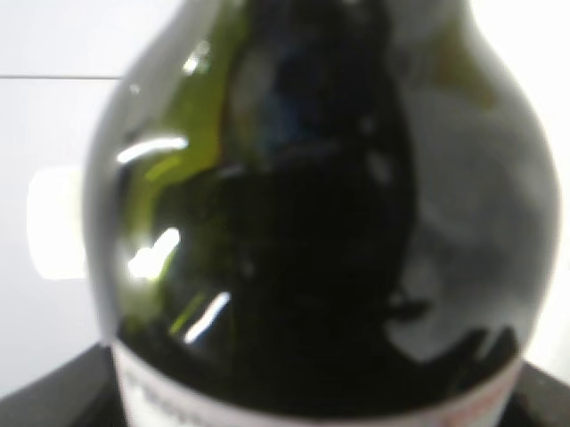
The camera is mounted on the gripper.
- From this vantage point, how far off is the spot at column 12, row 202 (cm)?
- 33.2 cm
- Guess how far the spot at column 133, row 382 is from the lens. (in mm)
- 77 mm
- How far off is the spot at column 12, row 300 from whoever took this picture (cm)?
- 31.3 cm
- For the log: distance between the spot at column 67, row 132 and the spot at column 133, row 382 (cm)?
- 32.7 cm
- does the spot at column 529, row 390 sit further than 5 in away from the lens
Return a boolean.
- false
